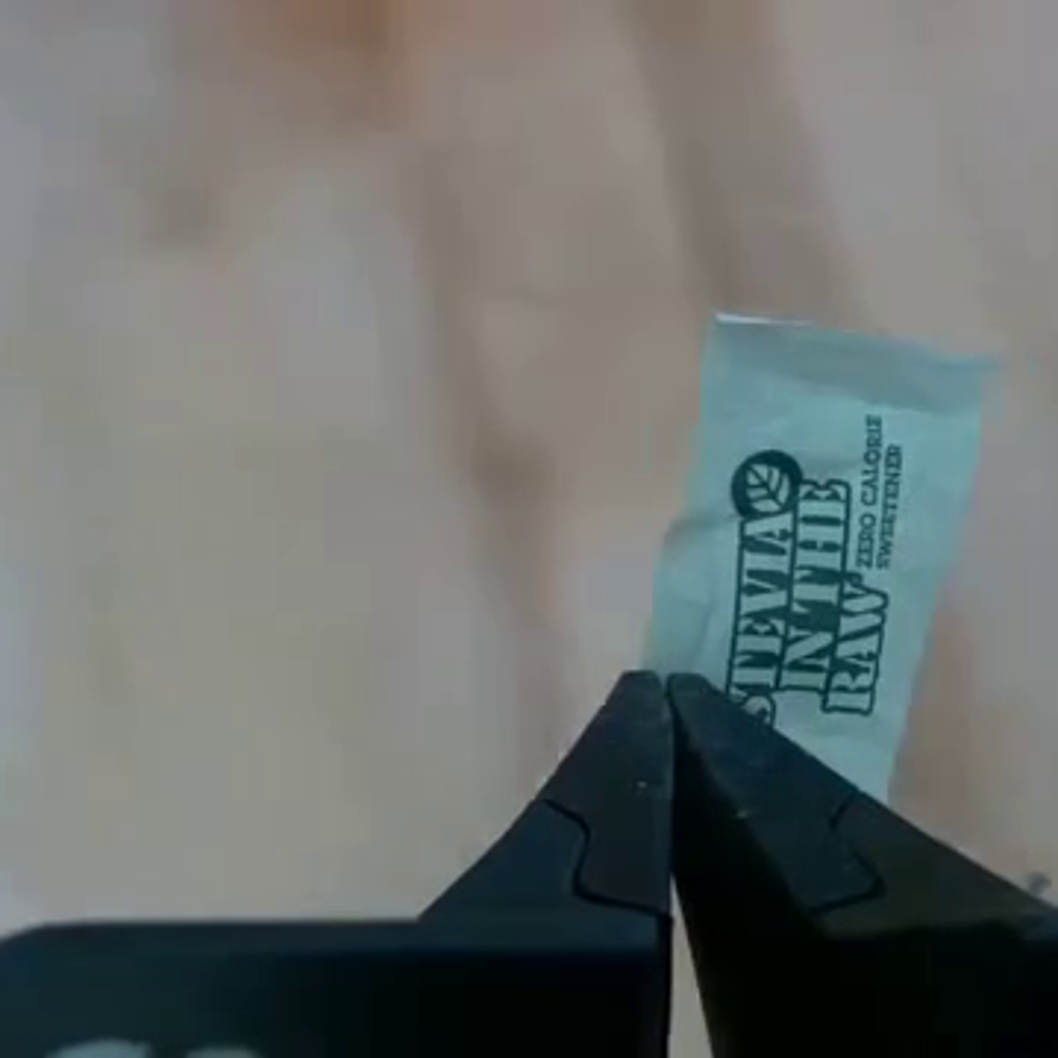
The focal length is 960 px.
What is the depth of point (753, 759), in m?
0.08
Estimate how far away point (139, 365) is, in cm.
19.5
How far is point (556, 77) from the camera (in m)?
0.19
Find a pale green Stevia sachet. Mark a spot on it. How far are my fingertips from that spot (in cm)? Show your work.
Where the fingertips would meet: at (654, 705), depth ≈ 11.0 cm
Pale green Stevia sachet: at (809, 548), depth ≈ 11.5 cm
Forward = object depth − fingertip depth = 11.5 − 11.0 = 0.5 cm
Right of the fingertips ≈ 1.9 cm
Down from the fingertips ≈ -1.8 cm
Distance = √(forward² + right² + down²) = √(0.5² + 1.9² + (-1.8)²) = 2.7 cm
